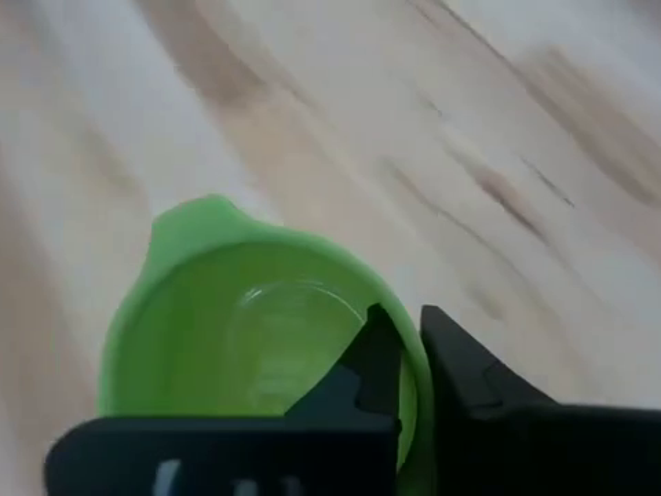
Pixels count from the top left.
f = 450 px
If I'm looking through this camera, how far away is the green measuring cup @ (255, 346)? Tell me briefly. Measured from the camera, the green measuring cup @ (255, 346) is 4.8in away.
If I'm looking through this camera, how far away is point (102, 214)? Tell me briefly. Measured from the camera, point (102, 214) is 8.2in away.
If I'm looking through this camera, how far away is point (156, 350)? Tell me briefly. Measured from the camera, point (156, 350) is 4.3in away.
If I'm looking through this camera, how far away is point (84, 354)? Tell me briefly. Measured from the camera, point (84, 354) is 7.2in away.
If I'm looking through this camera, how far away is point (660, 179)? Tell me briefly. Measured from the camera, point (660, 179) is 7.0in away.
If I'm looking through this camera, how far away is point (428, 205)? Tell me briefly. Measured from the camera, point (428, 205) is 7.4in away.
